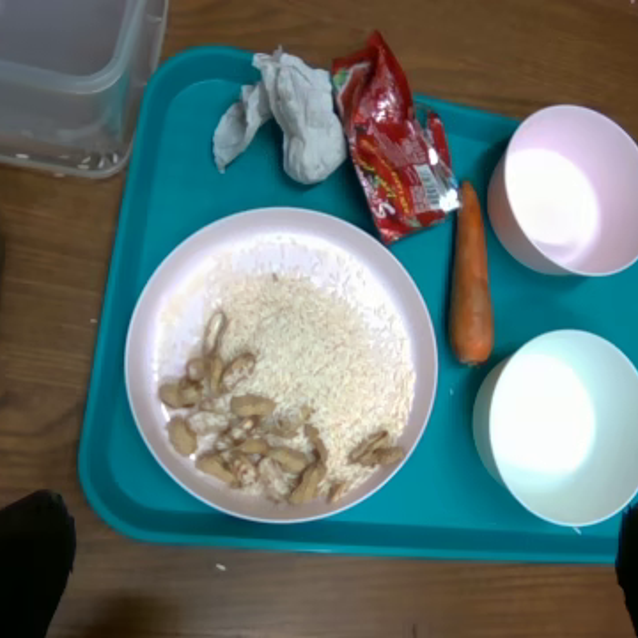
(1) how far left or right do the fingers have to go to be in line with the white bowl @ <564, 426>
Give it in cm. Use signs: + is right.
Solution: 15
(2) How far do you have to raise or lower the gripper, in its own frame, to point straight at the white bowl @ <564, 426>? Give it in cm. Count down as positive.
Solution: 17
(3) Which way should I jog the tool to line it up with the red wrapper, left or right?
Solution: right
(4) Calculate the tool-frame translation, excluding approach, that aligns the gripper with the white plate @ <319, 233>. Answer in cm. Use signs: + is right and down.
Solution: -2, 4
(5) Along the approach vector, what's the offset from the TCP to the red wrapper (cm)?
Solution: 33
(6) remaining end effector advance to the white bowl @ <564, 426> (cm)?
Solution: 25
